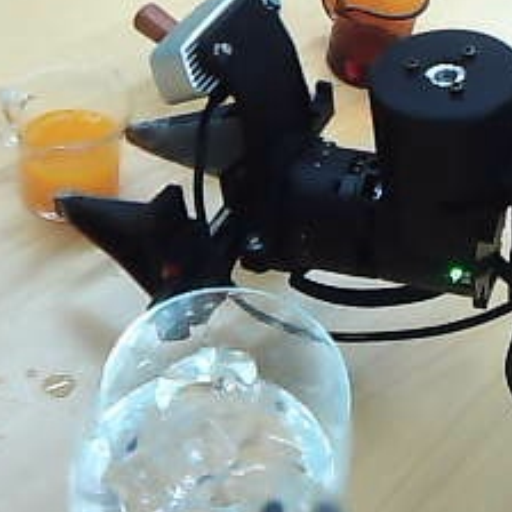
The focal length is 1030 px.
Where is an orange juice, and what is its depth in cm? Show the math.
Position in the image: (67, 145)
Edges: (19, 163), (117, 163)
Size in the image = 117 − 19 = 98 px
Real size ≈ 4.8 cm
Depth = focal length × real size ÷ size in the image = 1030 × 4.8 ÷ 98 = 50.4 cm
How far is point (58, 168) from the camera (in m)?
0.525
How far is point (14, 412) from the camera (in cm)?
46.3
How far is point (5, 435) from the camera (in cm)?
45.6
